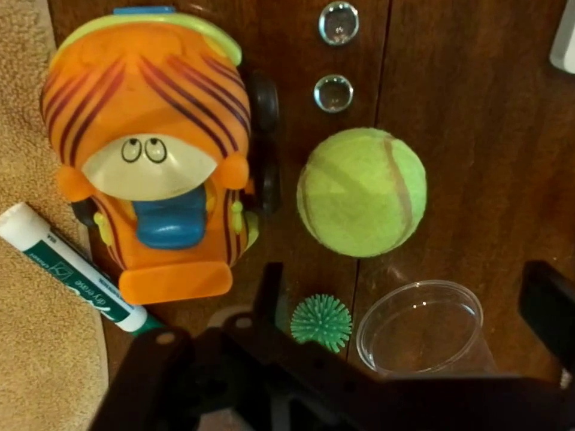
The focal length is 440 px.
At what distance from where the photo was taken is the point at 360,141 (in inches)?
7.54

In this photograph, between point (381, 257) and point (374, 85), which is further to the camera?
point (381, 257)

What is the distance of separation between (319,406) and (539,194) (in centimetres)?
24.0

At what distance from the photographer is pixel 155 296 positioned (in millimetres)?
198

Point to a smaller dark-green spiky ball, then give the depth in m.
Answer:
(322, 321), 0.265 m

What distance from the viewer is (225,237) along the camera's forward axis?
0.655 feet

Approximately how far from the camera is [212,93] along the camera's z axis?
164 millimetres

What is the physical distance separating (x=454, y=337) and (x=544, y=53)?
0.20 metres

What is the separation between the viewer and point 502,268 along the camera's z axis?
0.29 metres

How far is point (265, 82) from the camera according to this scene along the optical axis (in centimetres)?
19.5

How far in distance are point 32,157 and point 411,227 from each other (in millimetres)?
181

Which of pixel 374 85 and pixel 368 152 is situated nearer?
pixel 368 152

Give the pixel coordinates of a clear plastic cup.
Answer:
(419, 328)

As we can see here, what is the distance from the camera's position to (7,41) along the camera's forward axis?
0.630 feet

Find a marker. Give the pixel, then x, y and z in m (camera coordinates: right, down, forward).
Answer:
(78,272), at (-0.107, 0.029, 0.236)

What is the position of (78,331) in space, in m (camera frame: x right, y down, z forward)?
(-0.125, 0.070, 0.275)

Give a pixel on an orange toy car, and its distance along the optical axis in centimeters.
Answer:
[156,132], 16.2 centimeters

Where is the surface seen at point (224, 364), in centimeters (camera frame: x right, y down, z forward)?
(-1.6, 3.8, 11.3)

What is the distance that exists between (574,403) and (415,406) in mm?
28

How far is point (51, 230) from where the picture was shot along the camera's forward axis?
0.23m

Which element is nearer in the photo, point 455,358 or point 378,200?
point 378,200
